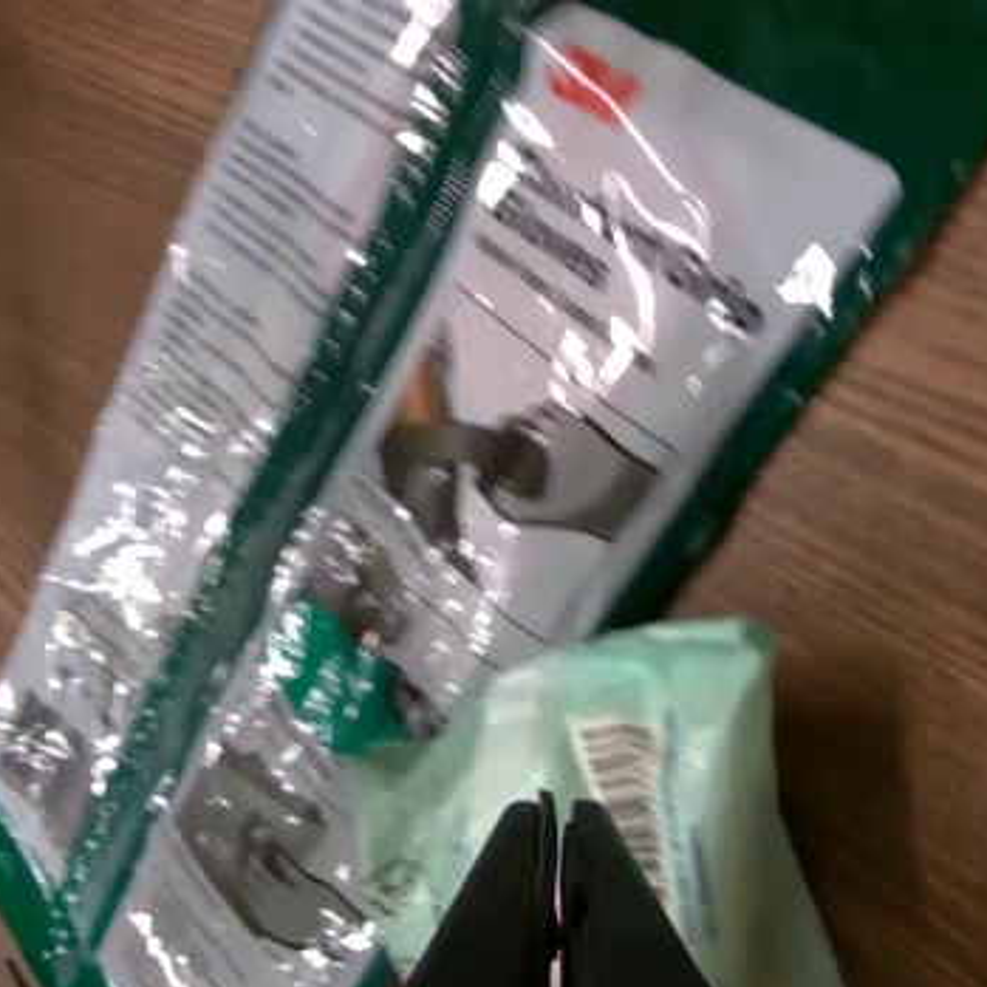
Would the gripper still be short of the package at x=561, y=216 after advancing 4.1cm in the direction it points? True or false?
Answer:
True.
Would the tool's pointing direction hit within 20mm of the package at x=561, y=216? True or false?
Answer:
False.
